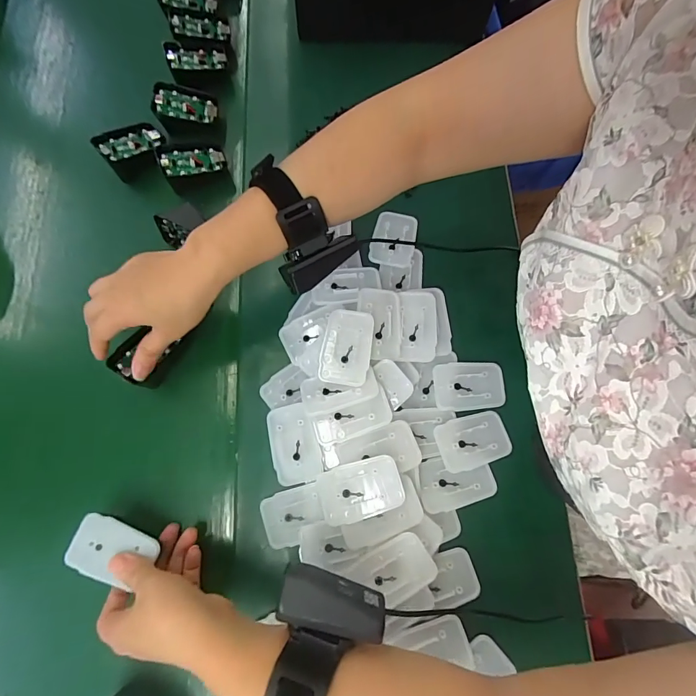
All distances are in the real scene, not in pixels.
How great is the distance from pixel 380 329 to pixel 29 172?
0.442 m

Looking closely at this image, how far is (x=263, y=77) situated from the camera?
48.2cm

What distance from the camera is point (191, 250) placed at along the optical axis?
307 millimetres

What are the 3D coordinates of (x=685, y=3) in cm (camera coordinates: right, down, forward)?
(14.4, -14.8, 17.0)

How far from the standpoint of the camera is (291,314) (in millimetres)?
399

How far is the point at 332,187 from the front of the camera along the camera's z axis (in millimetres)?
300

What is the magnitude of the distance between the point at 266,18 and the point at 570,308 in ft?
1.657

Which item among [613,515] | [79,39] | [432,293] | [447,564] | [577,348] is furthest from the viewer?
[79,39]

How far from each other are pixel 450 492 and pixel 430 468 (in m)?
0.026

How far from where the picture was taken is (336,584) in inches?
10.50

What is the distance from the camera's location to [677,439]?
0.640 ft

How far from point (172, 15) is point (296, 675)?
2.145ft

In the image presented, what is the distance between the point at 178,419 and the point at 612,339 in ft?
2.753

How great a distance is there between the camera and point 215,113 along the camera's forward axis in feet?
1.496

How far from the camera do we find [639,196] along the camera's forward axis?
8.17 inches

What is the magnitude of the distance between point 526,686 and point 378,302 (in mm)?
295

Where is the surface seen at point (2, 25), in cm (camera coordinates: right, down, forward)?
(-48.8, -45.5, 55.9)

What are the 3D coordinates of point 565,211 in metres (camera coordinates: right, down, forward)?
(0.129, -0.081, 0.235)

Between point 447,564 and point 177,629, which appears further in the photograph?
point 447,564

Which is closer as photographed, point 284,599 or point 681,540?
point 681,540

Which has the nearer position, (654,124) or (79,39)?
(654,124)

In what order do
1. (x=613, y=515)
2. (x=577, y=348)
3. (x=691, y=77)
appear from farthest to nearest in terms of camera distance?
(x=577, y=348)
(x=613, y=515)
(x=691, y=77)

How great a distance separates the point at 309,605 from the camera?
0.832 feet
